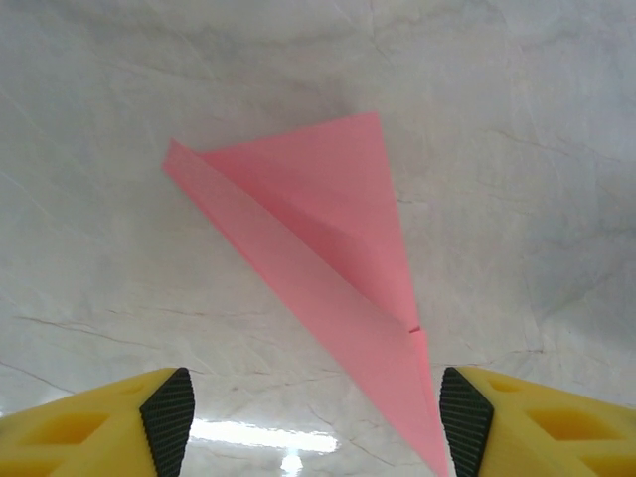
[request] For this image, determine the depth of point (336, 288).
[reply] 17.3 centimetres.
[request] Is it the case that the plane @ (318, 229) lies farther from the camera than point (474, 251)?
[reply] nope
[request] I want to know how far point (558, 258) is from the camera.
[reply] Close to 21.8 centimetres.
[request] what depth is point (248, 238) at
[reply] Somewhere near 15.7 centimetres.
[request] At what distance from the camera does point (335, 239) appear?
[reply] Looks like 17.0 centimetres.
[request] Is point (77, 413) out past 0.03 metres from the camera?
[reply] yep
